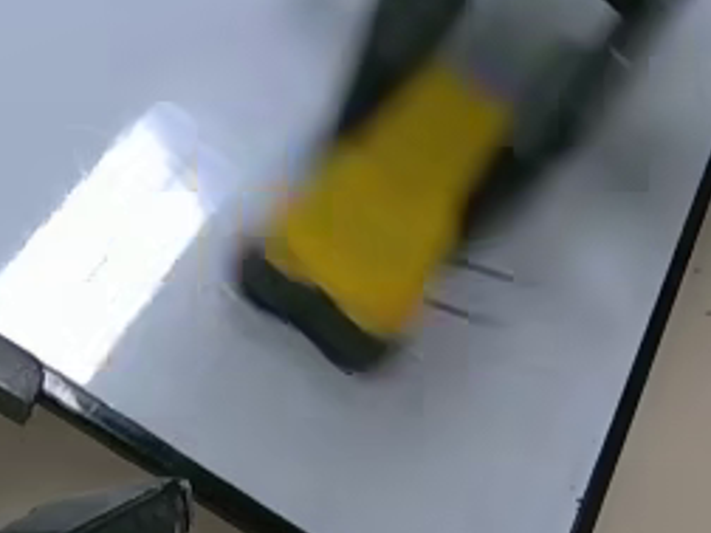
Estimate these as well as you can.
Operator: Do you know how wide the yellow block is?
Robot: 0.029 m
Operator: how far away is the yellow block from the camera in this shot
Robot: 0.209 m
